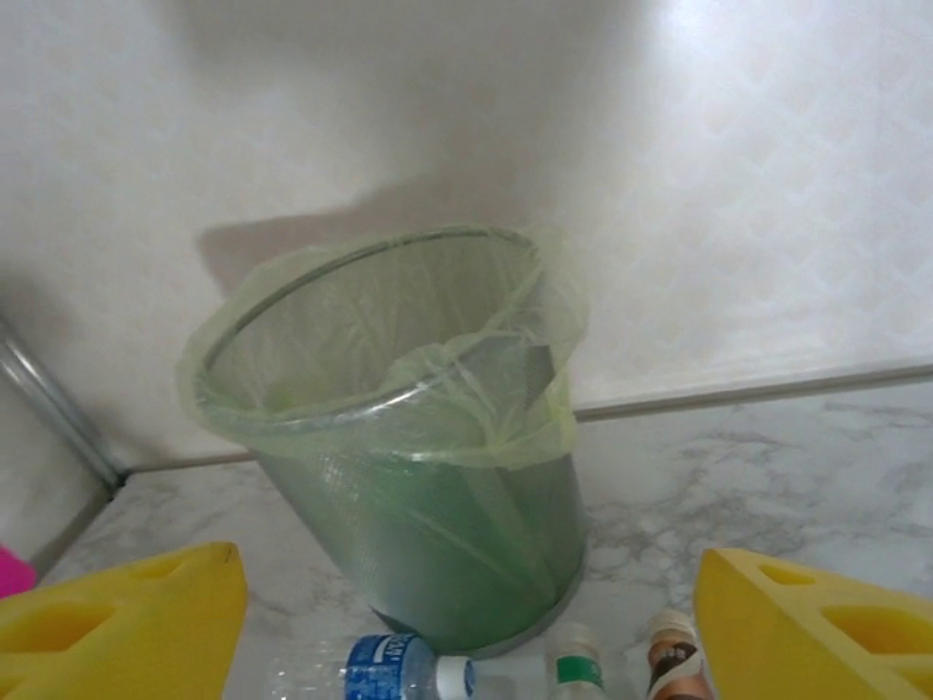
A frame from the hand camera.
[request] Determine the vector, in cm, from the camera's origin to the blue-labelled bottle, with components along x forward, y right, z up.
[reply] 41.7, -6.1, -23.5
